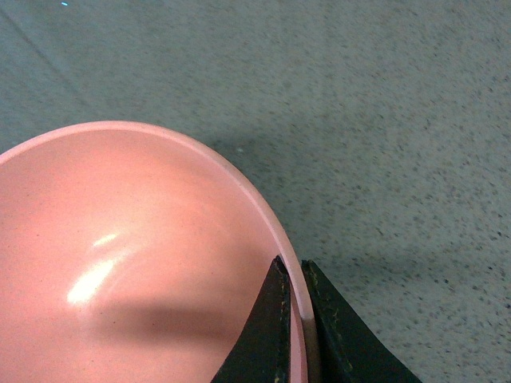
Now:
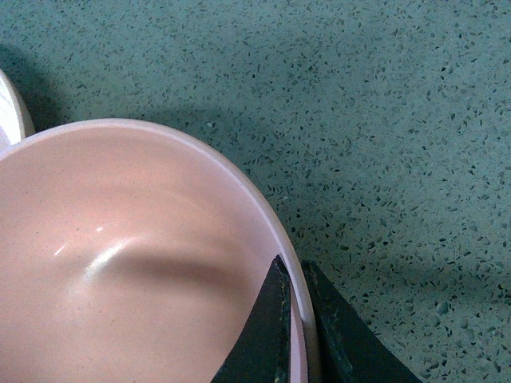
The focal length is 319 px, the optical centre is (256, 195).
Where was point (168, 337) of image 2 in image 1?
out of view
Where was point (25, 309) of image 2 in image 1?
out of view
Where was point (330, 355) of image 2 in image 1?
on the gripper
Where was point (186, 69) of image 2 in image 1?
hidden
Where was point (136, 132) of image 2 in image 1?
moved
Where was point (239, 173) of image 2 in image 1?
moved
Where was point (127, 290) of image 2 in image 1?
out of view
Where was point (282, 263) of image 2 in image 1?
on the gripper
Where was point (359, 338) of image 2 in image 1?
on the gripper
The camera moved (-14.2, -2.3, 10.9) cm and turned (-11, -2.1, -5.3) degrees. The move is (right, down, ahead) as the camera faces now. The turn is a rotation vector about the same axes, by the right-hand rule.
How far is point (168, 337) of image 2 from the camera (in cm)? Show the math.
Same point in image 1: out of view, so can't triangulate
Depth ~ 12.9 cm
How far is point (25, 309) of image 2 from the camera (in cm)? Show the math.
Same point in image 1: out of view, so can't triangulate
Depth ~ 12.8 cm
